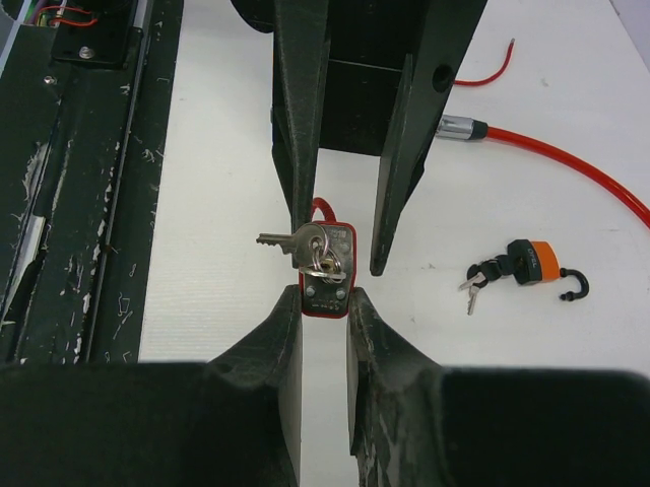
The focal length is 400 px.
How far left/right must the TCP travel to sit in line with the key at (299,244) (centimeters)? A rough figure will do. 1 left
